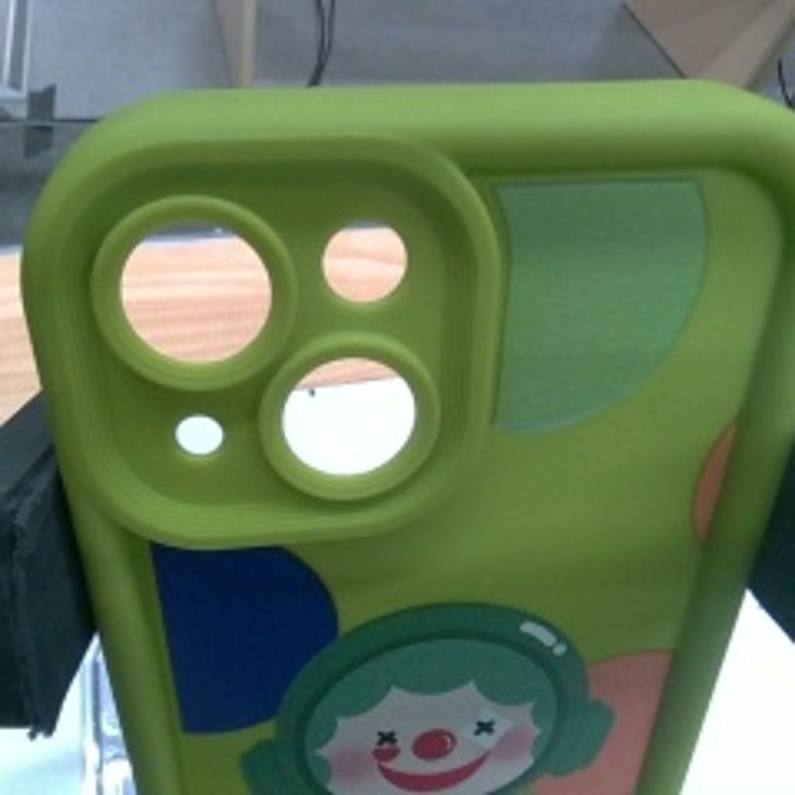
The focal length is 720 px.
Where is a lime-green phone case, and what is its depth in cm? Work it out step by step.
Pixel: (279, 611)
Edges: (57, 438), (790, 438)
Apparent size = 790 − 57 = 733 px
True size ≈ 7.6 cm
Depth = focal length × true size ÷ apparent size = 720 × 7.6 ÷ 733 = 7.5 cm
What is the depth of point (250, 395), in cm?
6.9
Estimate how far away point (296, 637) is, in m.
0.083
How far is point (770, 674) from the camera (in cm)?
22.9
